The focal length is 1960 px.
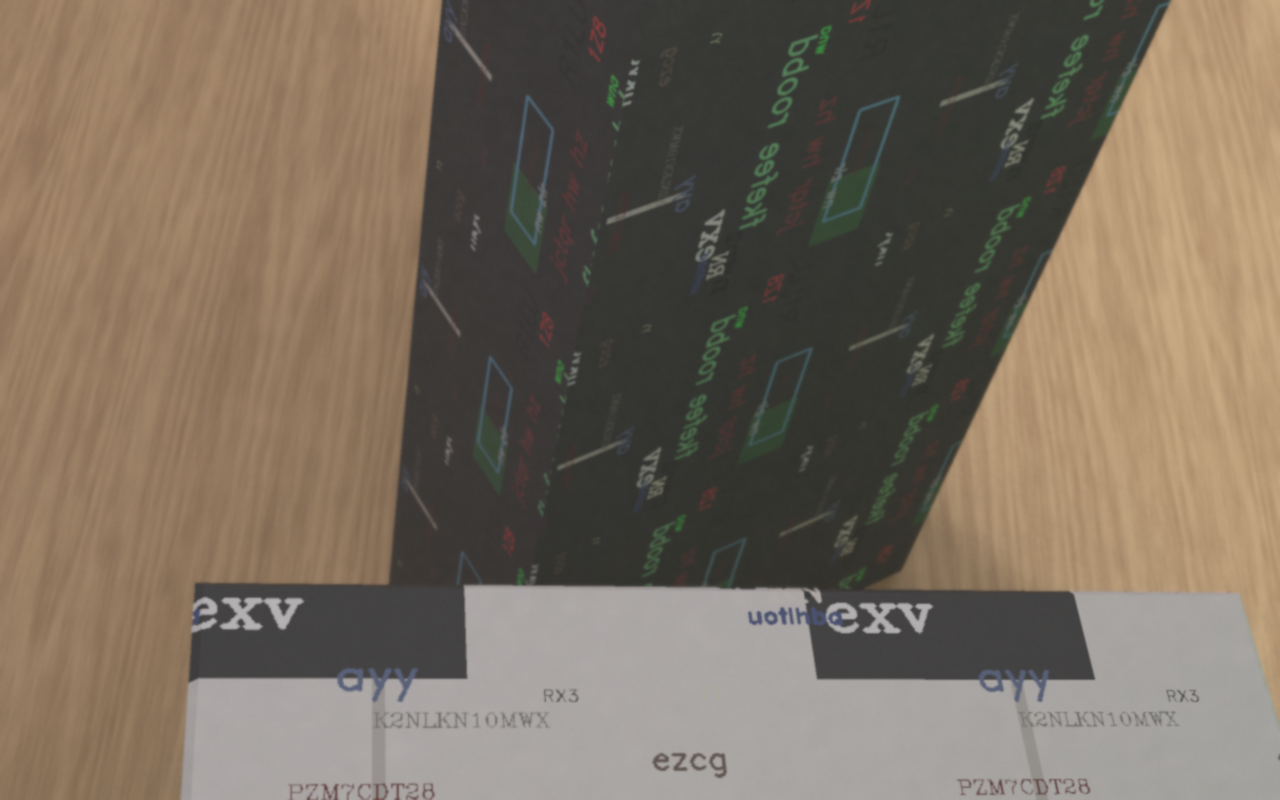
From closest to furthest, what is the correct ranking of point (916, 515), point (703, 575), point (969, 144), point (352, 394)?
point (969, 144) → point (703, 575) → point (916, 515) → point (352, 394)

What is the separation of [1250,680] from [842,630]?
36 mm

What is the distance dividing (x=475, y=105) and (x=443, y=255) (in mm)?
33

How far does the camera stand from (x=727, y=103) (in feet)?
0.74

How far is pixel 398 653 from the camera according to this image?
158 millimetres

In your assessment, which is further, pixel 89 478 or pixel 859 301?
pixel 89 478

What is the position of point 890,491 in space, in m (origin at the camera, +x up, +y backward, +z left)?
(-0.016, -0.341, -0.043)

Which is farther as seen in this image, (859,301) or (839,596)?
(859,301)

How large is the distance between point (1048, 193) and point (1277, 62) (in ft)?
0.75

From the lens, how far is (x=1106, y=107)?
276mm

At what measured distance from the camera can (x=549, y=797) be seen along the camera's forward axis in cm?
15.2

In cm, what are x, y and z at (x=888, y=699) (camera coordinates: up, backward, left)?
(-2.5, -16.2, -2.1)

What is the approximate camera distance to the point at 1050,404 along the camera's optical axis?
40.6cm

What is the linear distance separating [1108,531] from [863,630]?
23.5 centimetres

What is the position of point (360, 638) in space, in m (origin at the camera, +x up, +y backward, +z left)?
(-0.019, -0.158, 0.023)

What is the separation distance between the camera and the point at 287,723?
0.501 ft

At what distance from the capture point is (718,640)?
0.16m

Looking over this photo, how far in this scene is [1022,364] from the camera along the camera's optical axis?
412mm

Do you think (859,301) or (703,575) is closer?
(859,301)

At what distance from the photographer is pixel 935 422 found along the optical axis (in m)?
0.33

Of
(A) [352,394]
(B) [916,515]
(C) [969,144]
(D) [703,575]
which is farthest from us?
(A) [352,394]

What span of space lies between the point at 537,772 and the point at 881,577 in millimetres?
224

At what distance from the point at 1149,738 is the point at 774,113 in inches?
3.76
